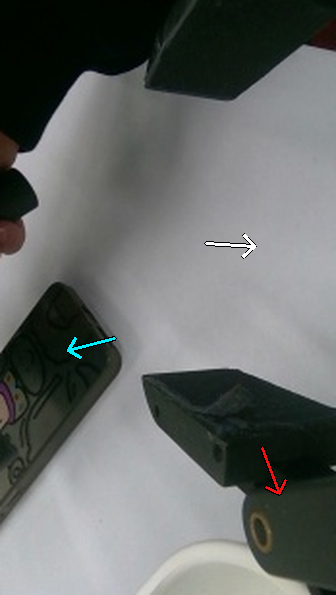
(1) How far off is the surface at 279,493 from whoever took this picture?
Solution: About 63 mm from the camera.
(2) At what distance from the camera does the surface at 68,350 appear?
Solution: About 238 mm.
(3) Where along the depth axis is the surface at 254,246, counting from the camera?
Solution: The depth is 199 mm.
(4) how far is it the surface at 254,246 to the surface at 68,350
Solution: Looks like 118 mm.
